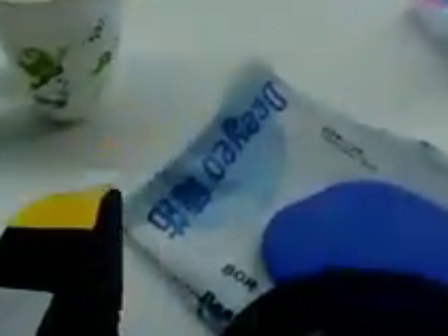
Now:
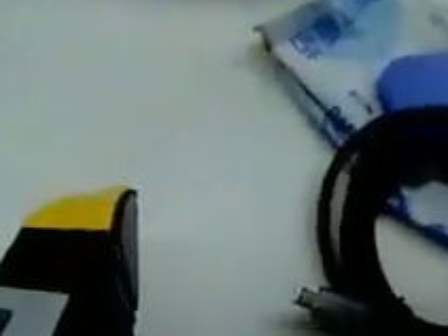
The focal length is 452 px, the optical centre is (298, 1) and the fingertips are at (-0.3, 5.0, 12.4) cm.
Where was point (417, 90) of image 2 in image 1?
[310, 248]
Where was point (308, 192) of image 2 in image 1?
out of view
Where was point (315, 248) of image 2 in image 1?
out of view
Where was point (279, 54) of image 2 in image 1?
[137, 237]
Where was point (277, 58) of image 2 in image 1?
[136, 242]
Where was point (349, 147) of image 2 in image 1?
out of view
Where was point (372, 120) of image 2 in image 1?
[255, 298]
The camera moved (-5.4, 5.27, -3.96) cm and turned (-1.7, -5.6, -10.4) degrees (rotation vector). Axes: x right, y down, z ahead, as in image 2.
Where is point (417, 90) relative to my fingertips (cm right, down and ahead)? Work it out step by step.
Match in image 1: (310, 248)
Lens distortion: too large to triangulate
Estimated depth ≈ 20.4 cm
Right of the camera ≈ 5.6 cm
Down from the camera ≈ 4.2 cm
Offset = (right, down, depth) - fingertips = (5.6, 4.2, 20.4) - (-0.3, 5.0, 12.4) = (5.9, -0.8, 8.0) cm
If I closed now, would that point be between the fingertips? no
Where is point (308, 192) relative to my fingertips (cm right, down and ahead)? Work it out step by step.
Match in image 1: out of view, so can't triangulate
Estimated depth ≈ 16.4 cm
Right of the camera ≈ 0.4 cm
Down from the camera ≈ 7.4 cm
Offset = (right, down, depth) - fingertips = (0.4, 7.4, 16.4) - (-0.3, 5.0, 12.4) = (0.7, 2.4, 4.0) cm
If I closed now, would that point be between the fingertips? no
